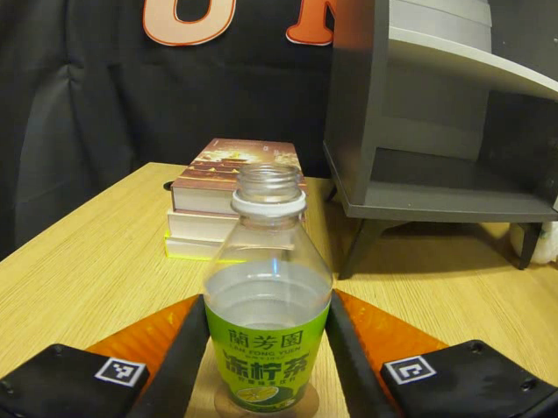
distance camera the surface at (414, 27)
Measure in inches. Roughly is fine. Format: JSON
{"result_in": 16}
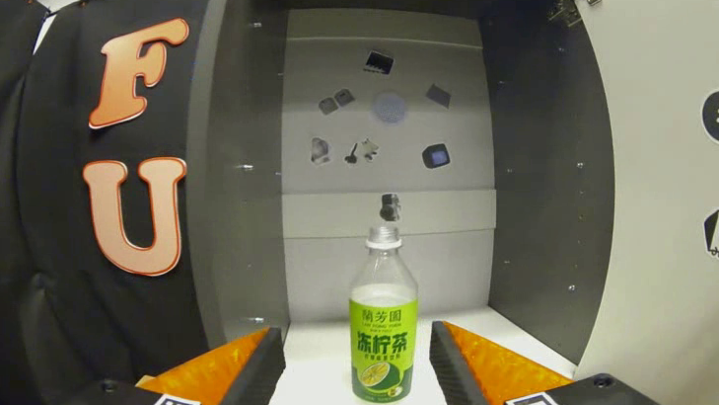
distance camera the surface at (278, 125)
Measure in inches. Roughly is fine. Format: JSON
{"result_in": 18}
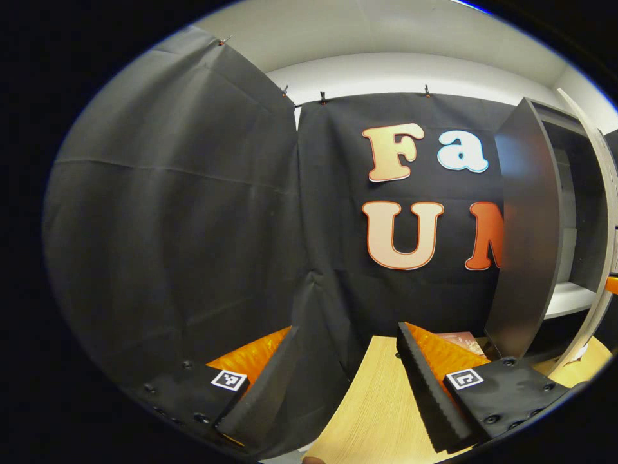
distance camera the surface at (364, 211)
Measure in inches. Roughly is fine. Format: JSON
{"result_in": 34}
